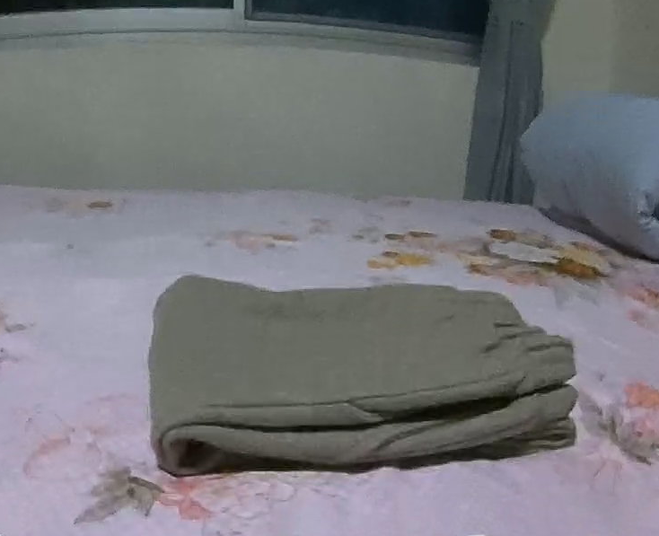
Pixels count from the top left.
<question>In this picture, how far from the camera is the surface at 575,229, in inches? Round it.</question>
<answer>The depth is 56 inches.</answer>
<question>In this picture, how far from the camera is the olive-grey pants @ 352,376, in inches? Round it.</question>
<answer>The depth is 16 inches.</answer>
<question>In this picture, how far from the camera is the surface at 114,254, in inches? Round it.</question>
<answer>The depth is 33 inches.</answer>
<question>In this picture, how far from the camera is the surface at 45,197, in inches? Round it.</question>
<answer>The depth is 51 inches.</answer>
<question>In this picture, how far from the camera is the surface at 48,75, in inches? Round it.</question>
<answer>The depth is 71 inches.</answer>
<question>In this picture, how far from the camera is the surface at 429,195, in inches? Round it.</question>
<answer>The depth is 83 inches.</answer>
